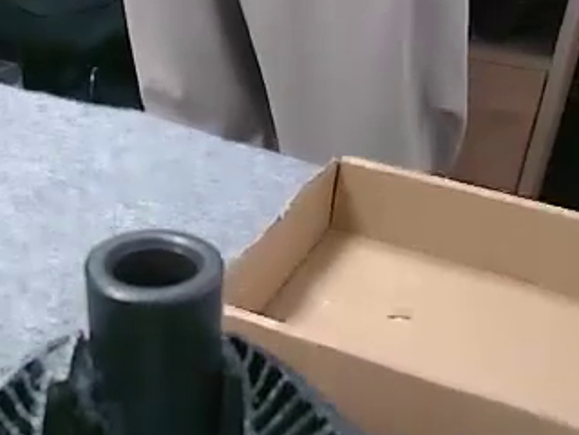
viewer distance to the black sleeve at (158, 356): 11.2 centimetres
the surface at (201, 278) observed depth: 11.4 centimetres
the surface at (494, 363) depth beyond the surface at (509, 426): 8.0 centimetres
